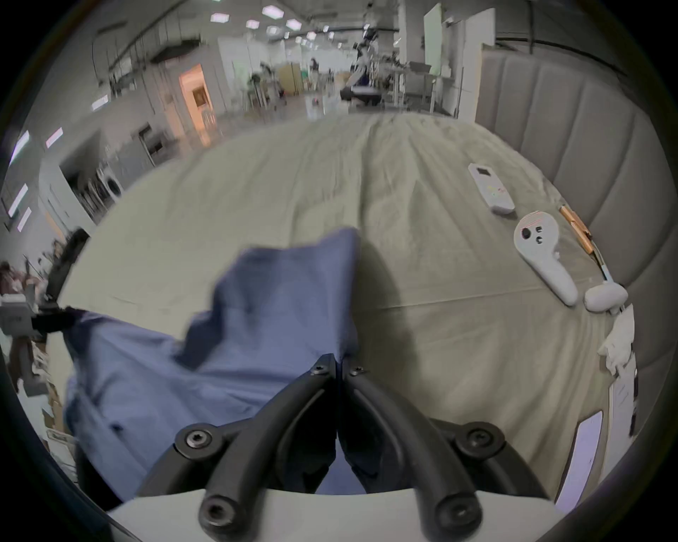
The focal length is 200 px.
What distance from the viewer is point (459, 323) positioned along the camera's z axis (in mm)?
157

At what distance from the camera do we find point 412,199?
0.836 feet

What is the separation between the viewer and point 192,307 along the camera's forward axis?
194 millimetres

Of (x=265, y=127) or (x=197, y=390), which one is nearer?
(x=197, y=390)

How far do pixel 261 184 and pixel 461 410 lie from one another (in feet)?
1.365

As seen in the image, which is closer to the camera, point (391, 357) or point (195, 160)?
point (391, 357)

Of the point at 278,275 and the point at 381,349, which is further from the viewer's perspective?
the point at 278,275

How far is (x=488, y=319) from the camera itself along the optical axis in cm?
15.3

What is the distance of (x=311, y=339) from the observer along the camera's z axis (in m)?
0.153

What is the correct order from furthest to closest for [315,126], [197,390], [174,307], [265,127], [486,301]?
1. [265,127]
2. [315,126]
3. [174,307]
4. [486,301]
5. [197,390]

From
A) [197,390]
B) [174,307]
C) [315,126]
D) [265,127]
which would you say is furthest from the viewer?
[265,127]

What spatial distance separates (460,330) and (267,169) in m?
0.415

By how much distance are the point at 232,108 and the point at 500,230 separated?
7.247 metres

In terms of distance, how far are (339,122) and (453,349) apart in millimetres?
660

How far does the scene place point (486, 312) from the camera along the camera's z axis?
0.158 metres

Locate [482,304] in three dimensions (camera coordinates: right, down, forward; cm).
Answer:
(14.1, 3.3, 16.3)

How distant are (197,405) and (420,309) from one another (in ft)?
0.735

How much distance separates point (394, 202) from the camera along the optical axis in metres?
0.254

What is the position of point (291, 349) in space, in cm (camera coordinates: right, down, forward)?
(-3.9, 6.4, 15.2)

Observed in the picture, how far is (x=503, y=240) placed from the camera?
0.663 feet

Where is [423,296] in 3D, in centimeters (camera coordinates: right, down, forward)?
(7.9, 2.4, 17.7)

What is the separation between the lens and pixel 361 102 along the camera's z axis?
8.441 ft

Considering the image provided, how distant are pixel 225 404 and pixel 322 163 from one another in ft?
1.256
